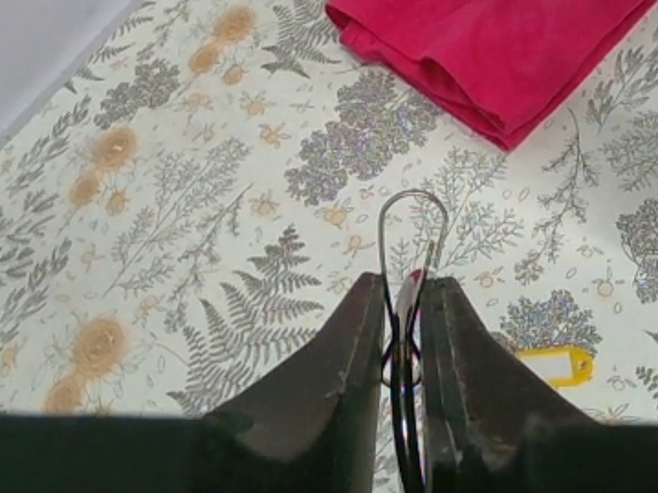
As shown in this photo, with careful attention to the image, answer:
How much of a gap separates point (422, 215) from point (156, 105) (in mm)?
267

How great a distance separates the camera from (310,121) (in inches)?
21.44

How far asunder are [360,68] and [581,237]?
223mm

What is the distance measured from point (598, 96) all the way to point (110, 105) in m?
0.408

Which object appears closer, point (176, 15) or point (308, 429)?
point (308, 429)

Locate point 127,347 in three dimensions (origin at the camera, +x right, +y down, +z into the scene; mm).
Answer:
(-139, 69, 523)

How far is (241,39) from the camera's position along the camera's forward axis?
24.05 inches

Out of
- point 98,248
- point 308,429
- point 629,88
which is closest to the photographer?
point 308,429

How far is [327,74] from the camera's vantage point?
21.97 inches

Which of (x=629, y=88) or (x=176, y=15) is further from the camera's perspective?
(x=176, y=15)

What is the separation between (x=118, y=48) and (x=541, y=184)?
1.363 feet

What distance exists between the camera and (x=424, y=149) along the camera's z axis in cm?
49.6

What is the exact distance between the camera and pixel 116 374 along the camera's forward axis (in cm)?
51.6

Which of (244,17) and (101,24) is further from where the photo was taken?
(101,24)

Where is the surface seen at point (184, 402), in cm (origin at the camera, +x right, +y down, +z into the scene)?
(-9.3, 10.1, 48.7)

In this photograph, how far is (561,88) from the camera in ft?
1.528

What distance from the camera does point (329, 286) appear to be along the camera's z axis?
481 mm

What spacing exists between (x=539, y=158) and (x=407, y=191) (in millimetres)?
92

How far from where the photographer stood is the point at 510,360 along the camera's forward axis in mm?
96

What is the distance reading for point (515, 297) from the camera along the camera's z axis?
1.406 ft

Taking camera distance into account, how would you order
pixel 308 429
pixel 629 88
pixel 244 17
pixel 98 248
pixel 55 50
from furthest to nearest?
pixel 55 50 > pixel 244 17 > pixel 98 248 > pixel 629 88 > pixel 308 429

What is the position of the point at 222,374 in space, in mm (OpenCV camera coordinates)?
(-68, 83, 485)

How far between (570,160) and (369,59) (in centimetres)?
17.7
